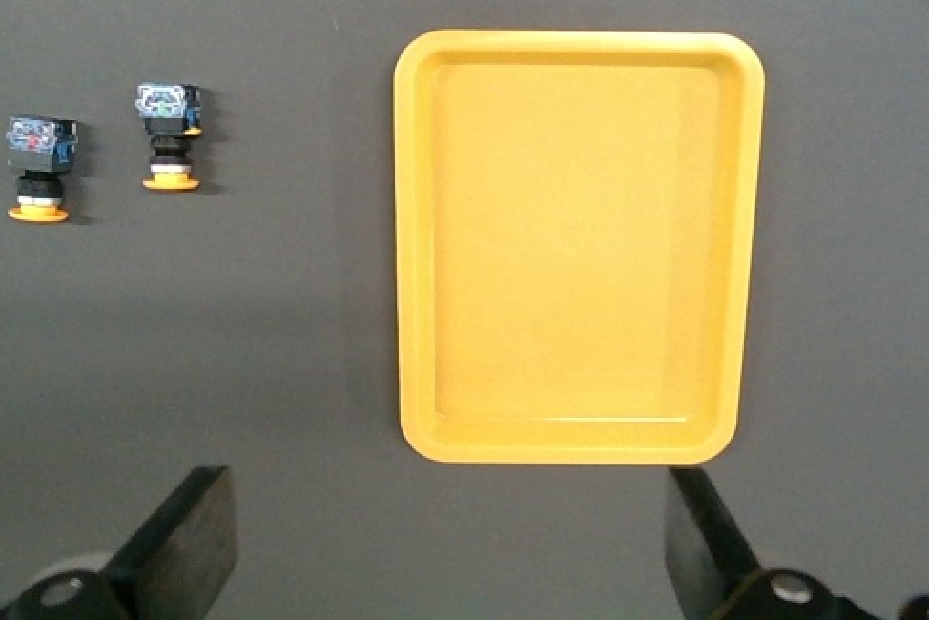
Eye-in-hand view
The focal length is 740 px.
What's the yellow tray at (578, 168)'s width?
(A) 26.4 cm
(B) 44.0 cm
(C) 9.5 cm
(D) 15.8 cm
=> (A) 26.4 cm
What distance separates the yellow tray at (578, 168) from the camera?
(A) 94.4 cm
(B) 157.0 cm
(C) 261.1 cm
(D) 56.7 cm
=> (D) 56.7 cm
